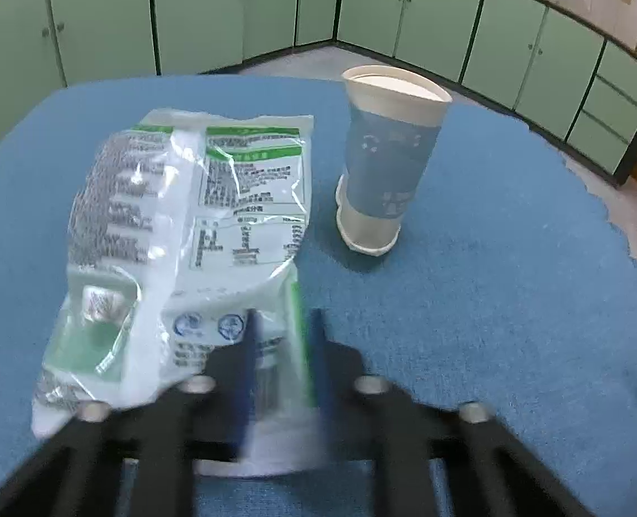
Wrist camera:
the point at (237, 317) distance from lens: 12.6 cm
depth gap the point at (23, 42) vs the point at (74, 396): 55.1 cm
the point at (74, 396) to the point at (249, 511) straight line: 7.9 cm
the point at (249, 511) z distance from camera: 9.6 cm
real distance the point at (43, 304) to the point at (322, 407): 14.9 cm
depth to the point at (322, 407): 7.5 cm
